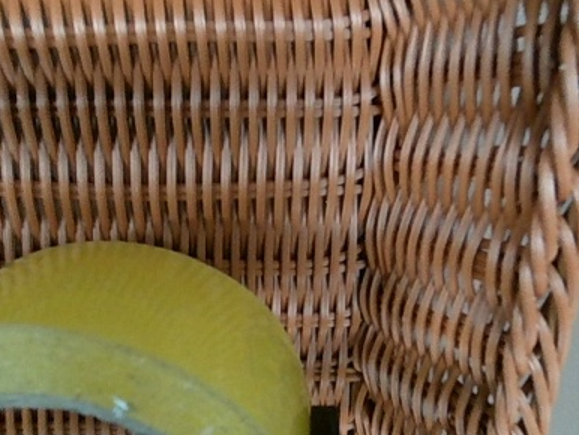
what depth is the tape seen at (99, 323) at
107 millimetres
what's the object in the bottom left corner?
a roll of yellow tape
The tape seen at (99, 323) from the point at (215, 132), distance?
75 millimetres
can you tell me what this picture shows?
a roll of yellow tape sits in a brown woven basket, with the basket's braided rim on the right.
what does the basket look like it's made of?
it looks like woven wicker or something similar.
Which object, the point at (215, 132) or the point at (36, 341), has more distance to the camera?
the point at (215, 132)
